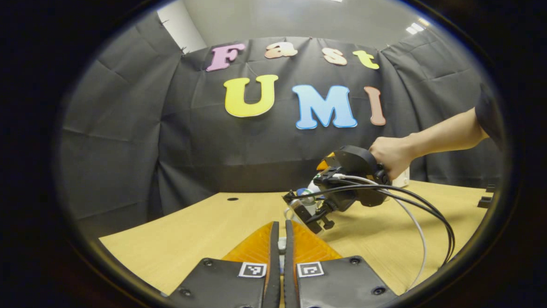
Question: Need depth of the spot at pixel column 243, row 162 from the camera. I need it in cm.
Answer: 84.6 cm

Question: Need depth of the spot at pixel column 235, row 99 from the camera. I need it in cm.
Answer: 85.1 cm

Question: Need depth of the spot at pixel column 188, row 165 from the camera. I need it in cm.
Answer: 84.4 cm

